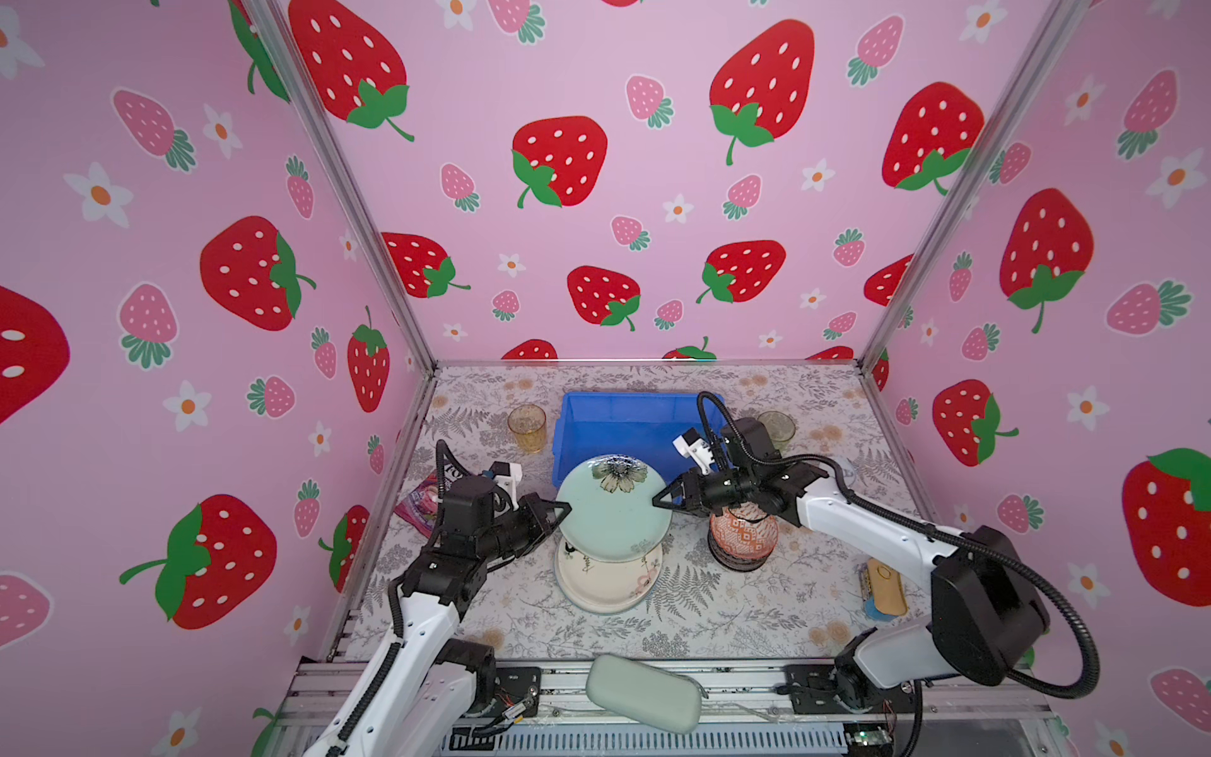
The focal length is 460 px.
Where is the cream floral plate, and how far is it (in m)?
(606, 588), 0.842 m
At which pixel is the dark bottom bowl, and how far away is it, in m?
(732, 563), 0.815 m
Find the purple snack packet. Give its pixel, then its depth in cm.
(419, 508), 94.8 cm
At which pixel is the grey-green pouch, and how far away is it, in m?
(659, 696), 0.730 m
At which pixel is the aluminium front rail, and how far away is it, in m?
(733, 693), 0.770 m
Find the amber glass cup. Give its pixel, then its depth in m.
(528, 430), 0.977 m
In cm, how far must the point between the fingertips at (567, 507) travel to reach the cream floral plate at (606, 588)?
18.1
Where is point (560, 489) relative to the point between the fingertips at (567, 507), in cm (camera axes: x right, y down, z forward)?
-1.5, -2.8, 1.3
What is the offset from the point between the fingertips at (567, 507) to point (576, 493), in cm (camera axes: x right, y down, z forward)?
1.2, -1.8, 2.8
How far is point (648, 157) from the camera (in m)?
0.878
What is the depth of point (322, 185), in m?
0.853
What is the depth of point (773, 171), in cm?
89.8
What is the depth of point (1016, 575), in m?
0.453
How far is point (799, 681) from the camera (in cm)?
76.2
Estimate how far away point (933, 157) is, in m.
0.874
